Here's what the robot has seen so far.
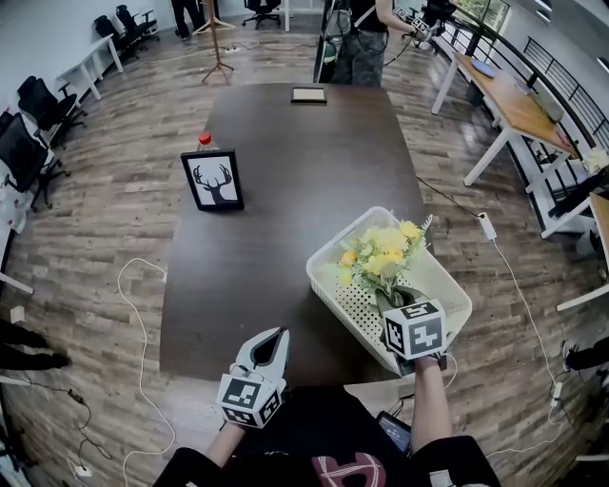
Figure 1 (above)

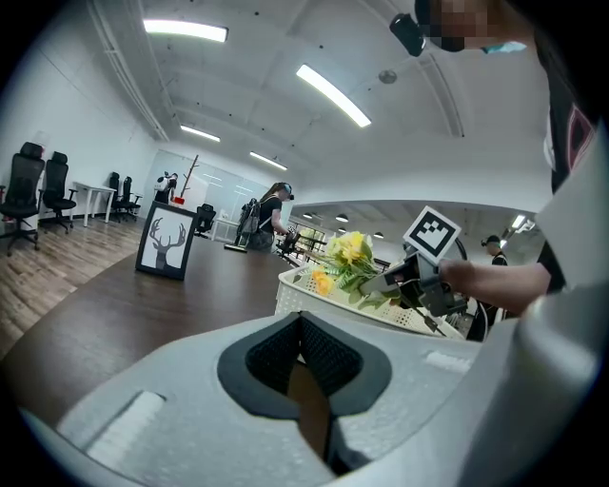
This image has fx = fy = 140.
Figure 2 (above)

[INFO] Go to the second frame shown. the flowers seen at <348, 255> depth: 28 centimeters
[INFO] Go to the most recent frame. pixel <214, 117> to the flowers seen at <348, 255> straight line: 525 centimeters
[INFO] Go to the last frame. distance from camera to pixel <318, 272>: 27 centimeters
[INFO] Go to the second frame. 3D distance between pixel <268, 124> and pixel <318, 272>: 447 centimeters
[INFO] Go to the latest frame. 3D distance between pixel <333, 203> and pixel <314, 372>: 404 centimeters
